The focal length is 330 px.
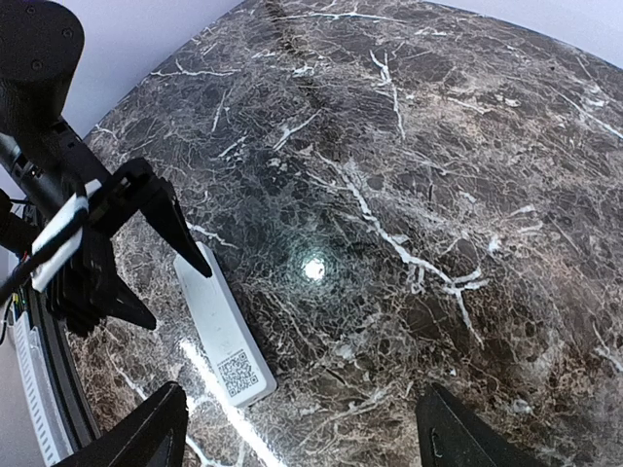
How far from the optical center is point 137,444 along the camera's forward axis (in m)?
0.06

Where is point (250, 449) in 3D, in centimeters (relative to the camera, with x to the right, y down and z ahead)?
(-3.9, 16.1, 21.2)

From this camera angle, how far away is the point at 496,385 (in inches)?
7.05

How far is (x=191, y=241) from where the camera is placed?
217 millimetres

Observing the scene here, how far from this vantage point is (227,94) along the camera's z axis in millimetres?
440

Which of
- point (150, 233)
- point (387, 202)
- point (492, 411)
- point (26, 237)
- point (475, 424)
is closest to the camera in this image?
point (475, 424)

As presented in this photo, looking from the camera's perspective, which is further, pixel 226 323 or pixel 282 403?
pixel 226 323

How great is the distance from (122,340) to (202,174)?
8.06 inches

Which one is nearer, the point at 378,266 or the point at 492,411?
the point at 492,411

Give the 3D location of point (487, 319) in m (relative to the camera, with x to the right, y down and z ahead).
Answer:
(0.128, 0.059, 0.202)

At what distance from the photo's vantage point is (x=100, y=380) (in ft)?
0.94

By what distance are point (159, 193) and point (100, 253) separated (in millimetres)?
62

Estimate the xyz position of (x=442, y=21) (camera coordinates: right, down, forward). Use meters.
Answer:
(0.195, -0.295, 0.371)

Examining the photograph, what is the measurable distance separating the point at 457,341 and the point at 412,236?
8.8cm

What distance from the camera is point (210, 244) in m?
0.32

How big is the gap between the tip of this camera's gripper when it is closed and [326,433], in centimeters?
14.0

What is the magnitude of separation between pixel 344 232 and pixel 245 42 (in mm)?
431

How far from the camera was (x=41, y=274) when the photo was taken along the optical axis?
11.7 cm

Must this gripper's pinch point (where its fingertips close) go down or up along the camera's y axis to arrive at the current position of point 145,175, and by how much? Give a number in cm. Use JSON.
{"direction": "up", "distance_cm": 8.7}

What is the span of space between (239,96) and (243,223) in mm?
211

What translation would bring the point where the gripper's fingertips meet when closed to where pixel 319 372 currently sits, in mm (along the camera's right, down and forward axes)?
(12, 47, 133)

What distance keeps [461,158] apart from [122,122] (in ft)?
1.86

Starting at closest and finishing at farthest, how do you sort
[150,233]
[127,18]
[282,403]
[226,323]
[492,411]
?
[492,411] < [282,403] < [226,323] < [150,233] < [127,18]

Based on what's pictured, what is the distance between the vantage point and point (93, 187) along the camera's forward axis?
176 millimetres

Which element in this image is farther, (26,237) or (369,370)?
(26,237)

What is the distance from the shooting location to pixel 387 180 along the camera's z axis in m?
0.28

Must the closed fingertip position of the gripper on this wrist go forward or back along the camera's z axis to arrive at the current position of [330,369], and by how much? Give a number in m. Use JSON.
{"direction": "forward", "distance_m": 0.131}
